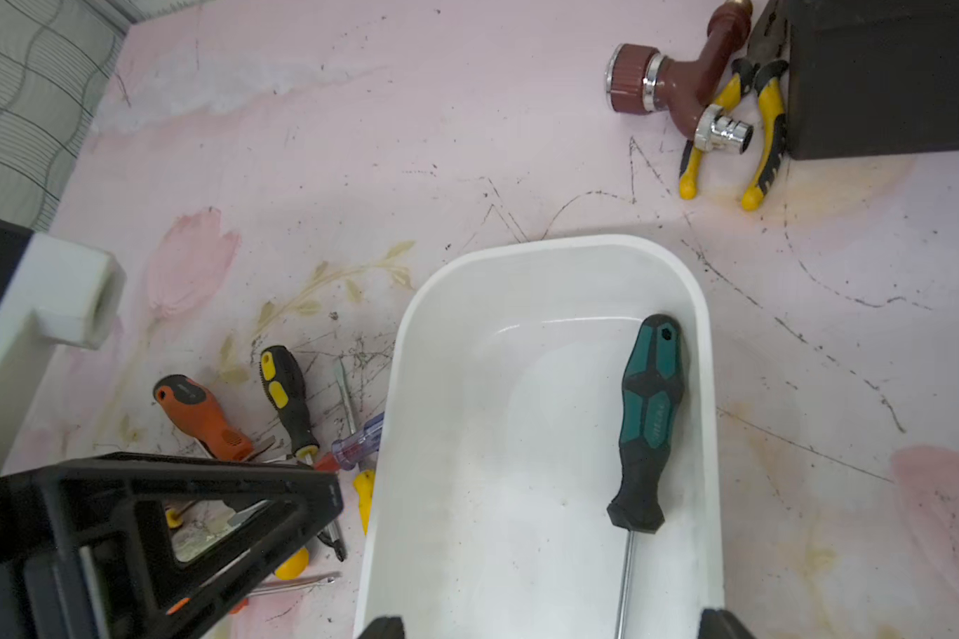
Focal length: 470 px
If the hand keeps moving straight where it points, how far until the fingertips are level with the teal screwdriver at (653, 374)?
a: 8.2 cm
b: 4.4 cm
c: 15.6 cm
d: 2.3 cm
Answer: c
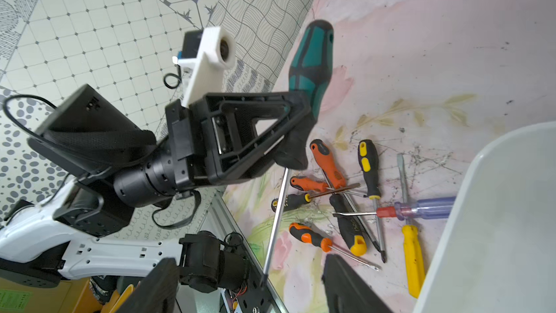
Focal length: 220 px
If the hand keeps moving straight where it points, how far until the fingertips are level with the green-handled screwdriver at (311, 64)?
a: 11.0 cm
b: 23.2 cm
c: 5.2 cm
d: 49.3 cm
Answer: a
